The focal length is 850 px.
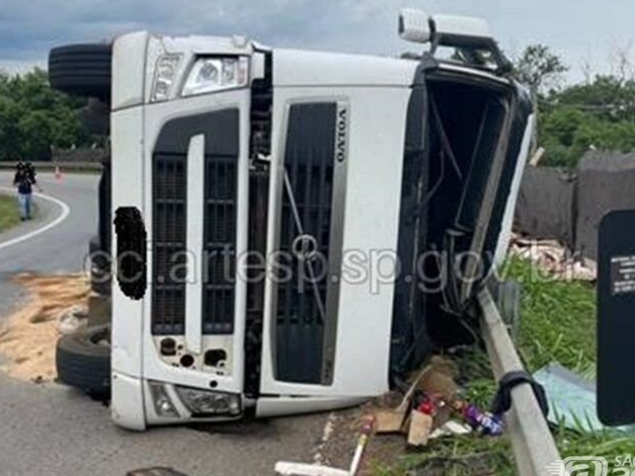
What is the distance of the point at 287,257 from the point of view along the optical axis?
450 cm

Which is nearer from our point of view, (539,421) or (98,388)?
(539,421)

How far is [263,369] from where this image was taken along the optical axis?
14.9 feet

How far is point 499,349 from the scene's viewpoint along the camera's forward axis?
15.1 ft

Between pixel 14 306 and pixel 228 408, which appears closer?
pixel 228 408

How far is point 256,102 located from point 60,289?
596cm

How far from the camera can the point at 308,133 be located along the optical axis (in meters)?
4.47

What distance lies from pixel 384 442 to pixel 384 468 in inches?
18.6

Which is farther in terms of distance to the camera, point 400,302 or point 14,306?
point 14,306

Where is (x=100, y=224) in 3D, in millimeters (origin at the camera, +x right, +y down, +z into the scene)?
(-1389, -88, 5452)

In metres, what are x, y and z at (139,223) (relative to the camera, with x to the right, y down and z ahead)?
(-0.93, -0.08, 4.42)

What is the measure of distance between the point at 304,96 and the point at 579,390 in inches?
91.4

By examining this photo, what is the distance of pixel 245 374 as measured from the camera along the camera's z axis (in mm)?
4564

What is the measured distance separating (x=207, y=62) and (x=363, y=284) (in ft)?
4.71

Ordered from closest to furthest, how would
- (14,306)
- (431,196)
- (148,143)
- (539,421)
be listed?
(539,421) < (148,143) < (431,196) < (14,306)

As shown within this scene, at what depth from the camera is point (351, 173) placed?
4.53 meters

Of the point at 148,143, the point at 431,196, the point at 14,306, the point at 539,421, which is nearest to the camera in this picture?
the point at 539,421

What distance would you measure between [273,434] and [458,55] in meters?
2.67

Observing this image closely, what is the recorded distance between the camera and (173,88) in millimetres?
4353

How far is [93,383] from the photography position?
4913mm

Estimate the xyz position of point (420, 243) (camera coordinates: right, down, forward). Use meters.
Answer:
(0.61, 0.03, 4.99)

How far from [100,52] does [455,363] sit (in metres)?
2.89

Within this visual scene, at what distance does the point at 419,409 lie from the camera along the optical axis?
4.45 metres
